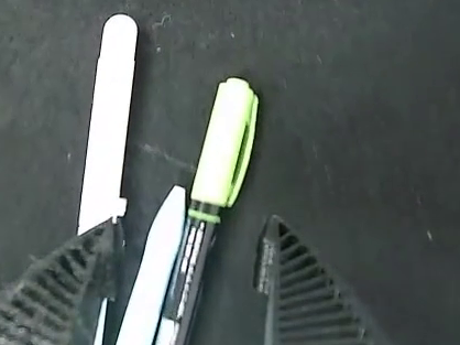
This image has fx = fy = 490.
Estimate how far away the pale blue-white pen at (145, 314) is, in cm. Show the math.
Actual size ≈ 1.2 cm
Edge pixels: (126, 309), (159, 319)
Size in pixels = √((159 − 126)² + (319 − 309)²) = 34 px
Distance from the camera = focal length × actual size ÷ size in pixels = 490 × 1.2 ÷ 34 = 17.3 cm
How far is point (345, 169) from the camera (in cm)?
16.8
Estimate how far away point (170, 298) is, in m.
0.169
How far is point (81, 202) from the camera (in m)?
0.177
